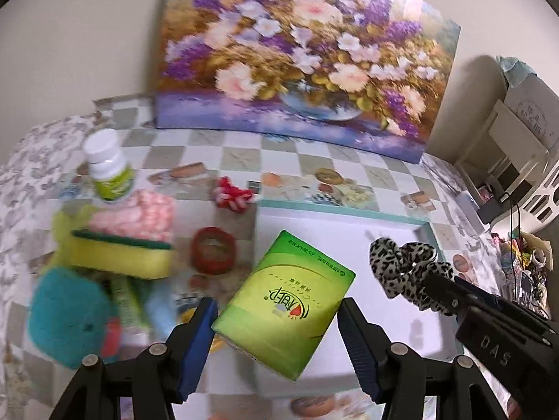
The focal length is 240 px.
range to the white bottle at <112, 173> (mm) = 246
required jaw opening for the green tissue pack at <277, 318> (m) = 0.044
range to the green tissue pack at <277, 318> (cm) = 10.4
